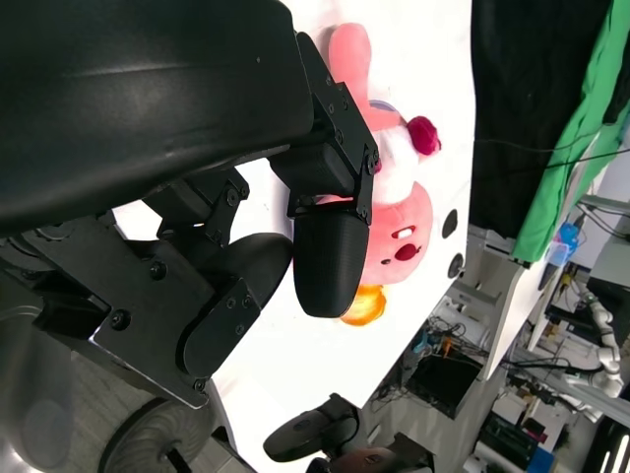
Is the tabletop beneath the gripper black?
No, it is white.
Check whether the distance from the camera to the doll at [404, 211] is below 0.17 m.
no
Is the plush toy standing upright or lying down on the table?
Lying down.
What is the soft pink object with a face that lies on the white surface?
It is a plush toy.
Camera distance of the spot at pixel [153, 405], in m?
1.14 m
